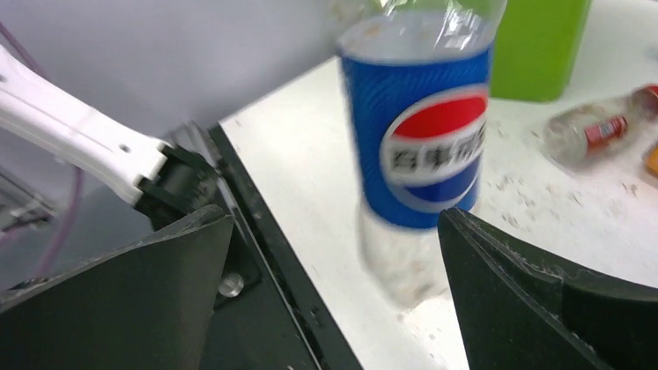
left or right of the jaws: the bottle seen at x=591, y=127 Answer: Right.
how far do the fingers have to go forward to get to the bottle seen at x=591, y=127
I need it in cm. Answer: 22.0 centimetres.
